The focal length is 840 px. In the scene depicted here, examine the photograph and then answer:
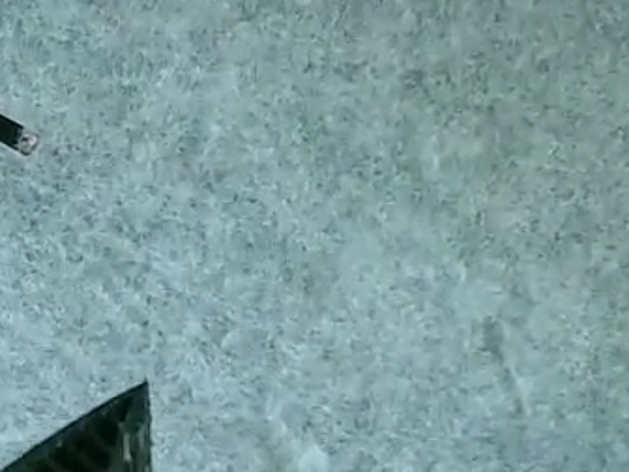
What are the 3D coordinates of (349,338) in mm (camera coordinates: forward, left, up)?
(235, -10, -28)

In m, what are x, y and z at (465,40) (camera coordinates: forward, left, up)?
(0.235, -0.039, 0.051)

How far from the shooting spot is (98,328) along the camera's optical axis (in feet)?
0.701

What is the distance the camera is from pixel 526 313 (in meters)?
0.250

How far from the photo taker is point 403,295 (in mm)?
238

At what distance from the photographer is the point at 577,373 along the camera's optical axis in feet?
0.844

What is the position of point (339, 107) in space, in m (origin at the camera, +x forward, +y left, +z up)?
(0.227, -0.006, 0.033)

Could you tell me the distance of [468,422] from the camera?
0.816ft

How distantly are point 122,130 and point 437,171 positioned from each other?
0.085m

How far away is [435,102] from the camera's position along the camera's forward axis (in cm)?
23.4

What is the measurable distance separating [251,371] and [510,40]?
11.2 cm

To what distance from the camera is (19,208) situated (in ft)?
0.672

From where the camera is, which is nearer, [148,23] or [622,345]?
[148,23]

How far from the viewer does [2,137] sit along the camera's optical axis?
0.175 meters

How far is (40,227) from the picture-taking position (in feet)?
0.678

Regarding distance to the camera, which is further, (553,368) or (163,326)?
(553,368)

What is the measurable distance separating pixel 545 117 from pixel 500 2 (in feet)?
0.109

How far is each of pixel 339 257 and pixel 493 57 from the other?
0.067 metres

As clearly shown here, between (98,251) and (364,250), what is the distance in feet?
0.235

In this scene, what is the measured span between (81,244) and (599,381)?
15.6cm
